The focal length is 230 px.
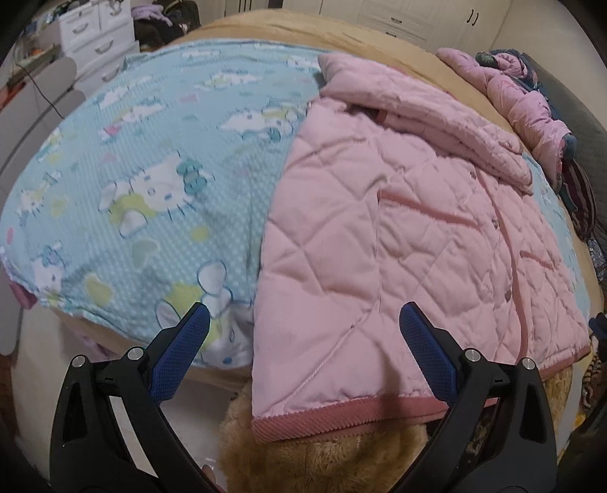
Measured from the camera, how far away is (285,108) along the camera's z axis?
290mm

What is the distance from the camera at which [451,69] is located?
0.992m

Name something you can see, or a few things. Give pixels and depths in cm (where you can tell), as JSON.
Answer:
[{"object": "blue cartoon-print blanket", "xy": [151, 170], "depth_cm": 20.1}, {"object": "darker pink hem", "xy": [341, 417], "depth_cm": 8.8}, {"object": "pink quilted jacket", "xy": [379, 235], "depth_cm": 17.3}, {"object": "tan fleece bedspread", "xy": [323, 466]}]

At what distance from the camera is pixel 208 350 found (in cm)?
13.7

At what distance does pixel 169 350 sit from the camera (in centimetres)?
6.9

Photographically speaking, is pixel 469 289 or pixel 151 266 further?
pixel 469 289

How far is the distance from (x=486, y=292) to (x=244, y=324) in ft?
0.734

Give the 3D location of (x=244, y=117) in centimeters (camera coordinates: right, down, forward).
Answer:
(-7.6, -16.1, 26.7)

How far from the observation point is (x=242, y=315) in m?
0.147

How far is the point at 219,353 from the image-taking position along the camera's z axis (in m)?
0.139

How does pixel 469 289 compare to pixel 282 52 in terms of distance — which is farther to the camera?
pixel 282 52

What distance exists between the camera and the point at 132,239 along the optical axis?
157 millimetres

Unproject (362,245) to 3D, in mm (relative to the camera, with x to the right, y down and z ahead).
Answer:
(41, 3, 160)

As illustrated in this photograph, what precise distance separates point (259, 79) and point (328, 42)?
0.446 meters

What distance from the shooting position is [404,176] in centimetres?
22.2

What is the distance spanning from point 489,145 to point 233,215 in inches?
16.13

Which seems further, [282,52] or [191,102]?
[282,52]

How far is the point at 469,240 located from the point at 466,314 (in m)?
0.079
